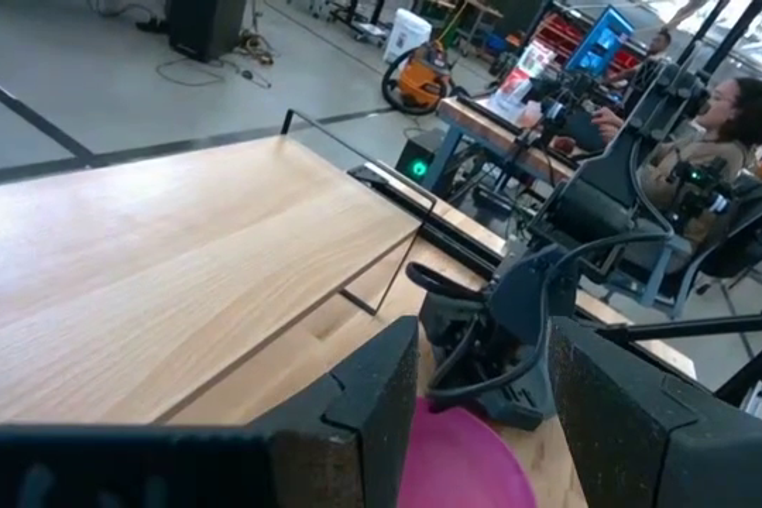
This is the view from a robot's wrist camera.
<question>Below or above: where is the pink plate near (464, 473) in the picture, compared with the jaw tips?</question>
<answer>Below.</answer>
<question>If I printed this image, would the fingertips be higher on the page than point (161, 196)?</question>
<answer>No.</answer>
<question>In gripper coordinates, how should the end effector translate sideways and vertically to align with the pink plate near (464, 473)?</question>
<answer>7 millimetres to the right; 312 millimetres down.</answer>
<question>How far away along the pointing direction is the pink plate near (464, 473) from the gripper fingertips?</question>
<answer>267 millimetres.</answer>
